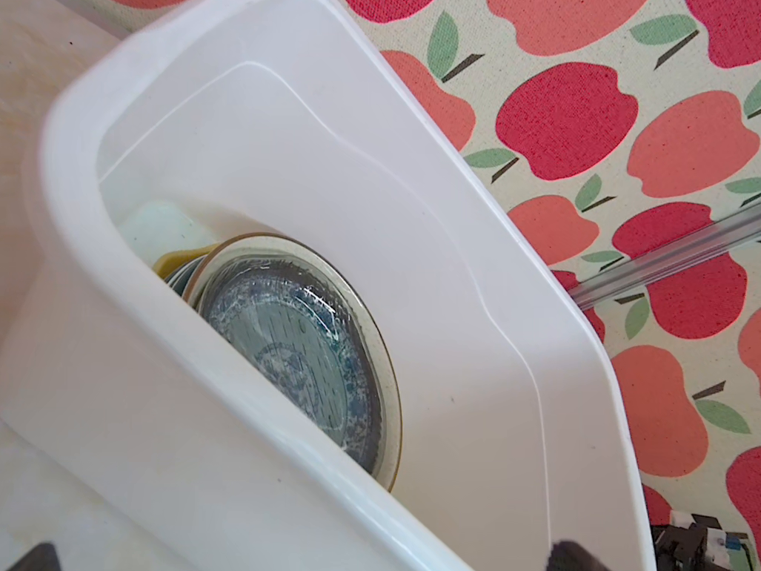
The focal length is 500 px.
Could you tell me the side and height adjustment to line the gripper up with the white plastic bin at (245, 121) in centimetres? Digits only. Positive means right and up. Answer: -3.9, 3.1
how much further does the gripper need to advance to be level with the white plastic bin at (245, 121)
(Unit: centimetres) Digits only. Answer: 25.7
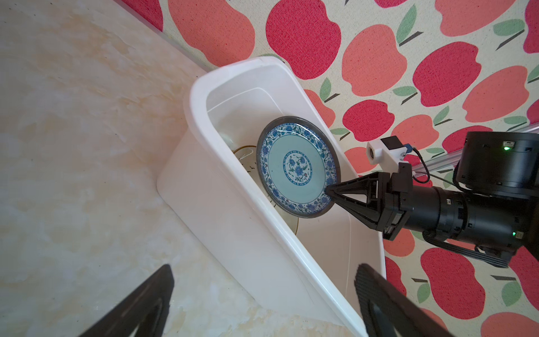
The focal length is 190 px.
how much further does the gripper need to advance to be level with the white plastic bin at (197, 183)
(Unit: centimetres) Digits only. Answer: 11.1
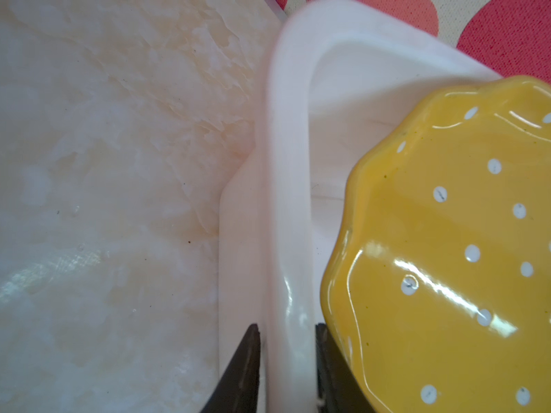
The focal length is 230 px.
how much further does the gripper need to advance to be level with the yellow plate at (470, 287)
(Unit: centimetres) Digits only. Answer: 3.3
